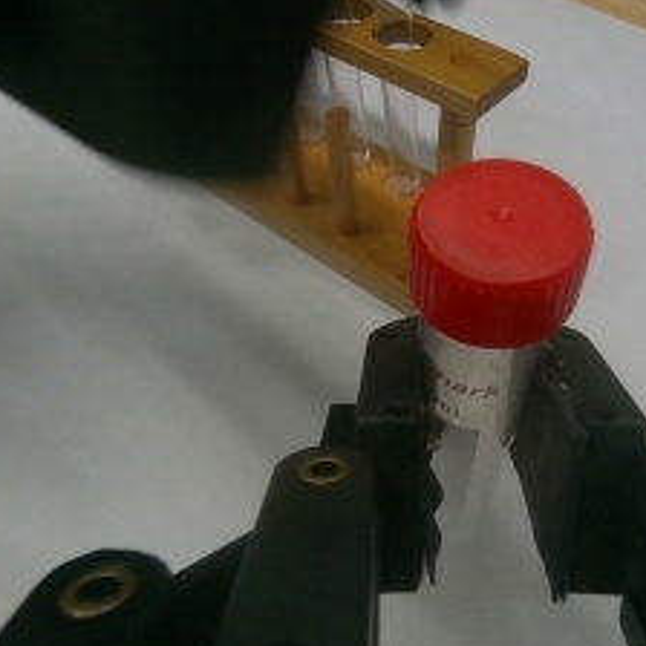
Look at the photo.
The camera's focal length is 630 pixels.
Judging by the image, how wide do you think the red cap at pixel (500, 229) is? Roughly 0.7 inches.
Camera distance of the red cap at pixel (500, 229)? Roughly 2.4 inches.
